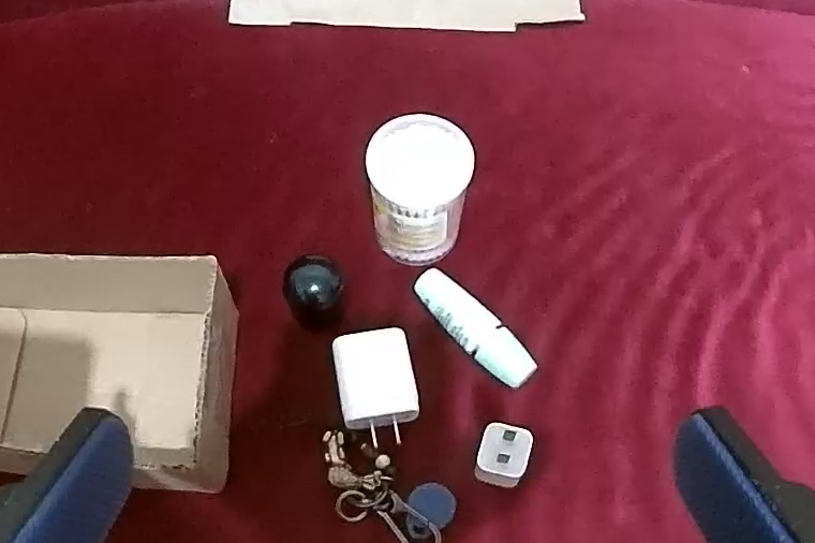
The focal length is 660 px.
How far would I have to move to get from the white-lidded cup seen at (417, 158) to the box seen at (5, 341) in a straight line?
29.7 cm
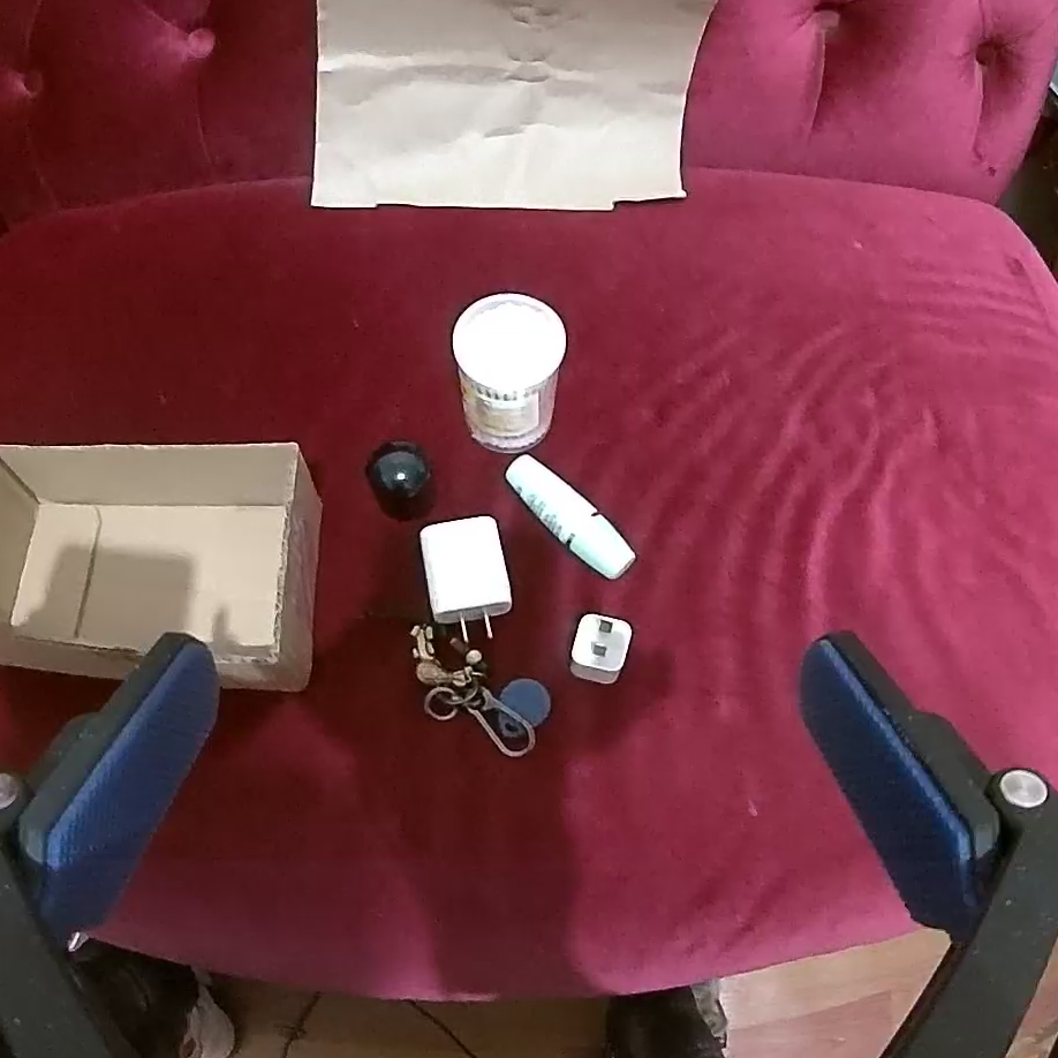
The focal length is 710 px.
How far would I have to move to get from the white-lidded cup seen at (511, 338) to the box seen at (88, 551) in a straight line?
29.3 cm
